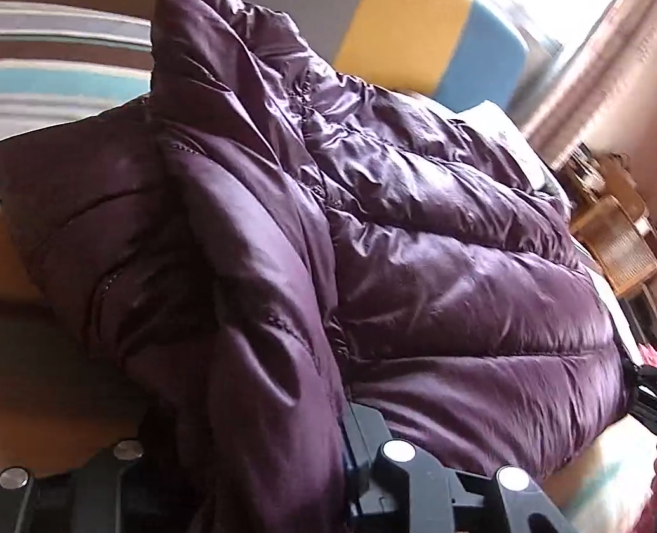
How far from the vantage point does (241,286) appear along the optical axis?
8.0 centimetres

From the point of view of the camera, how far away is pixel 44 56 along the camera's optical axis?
0.729 ft

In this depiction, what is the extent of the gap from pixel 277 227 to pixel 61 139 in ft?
0.260

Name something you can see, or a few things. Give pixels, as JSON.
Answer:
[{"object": "purple quilted jacket", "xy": [386, 239]}]

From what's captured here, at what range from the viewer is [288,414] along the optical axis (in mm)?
72

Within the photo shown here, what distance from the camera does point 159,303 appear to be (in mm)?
90

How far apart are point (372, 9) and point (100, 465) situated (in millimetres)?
1224

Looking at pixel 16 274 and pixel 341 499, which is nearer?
pixel 341 499

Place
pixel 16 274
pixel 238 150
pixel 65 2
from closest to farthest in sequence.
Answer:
1. pixel 238 150
2. pixel 16 274
3. pixel 65 2

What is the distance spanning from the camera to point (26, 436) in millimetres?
93

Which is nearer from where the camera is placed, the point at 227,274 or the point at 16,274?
the point at 227,274

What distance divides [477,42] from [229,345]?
57.27 inches

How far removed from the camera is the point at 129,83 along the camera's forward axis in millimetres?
249

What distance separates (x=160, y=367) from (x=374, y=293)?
0.079 metres

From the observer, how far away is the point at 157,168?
0.101 meters

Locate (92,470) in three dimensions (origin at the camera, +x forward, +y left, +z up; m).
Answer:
(0.059, 0.045, -0.041)

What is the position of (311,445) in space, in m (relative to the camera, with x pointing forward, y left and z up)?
(0.074, 0.002, -0.036)

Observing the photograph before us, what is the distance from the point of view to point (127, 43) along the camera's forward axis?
292 millimetres
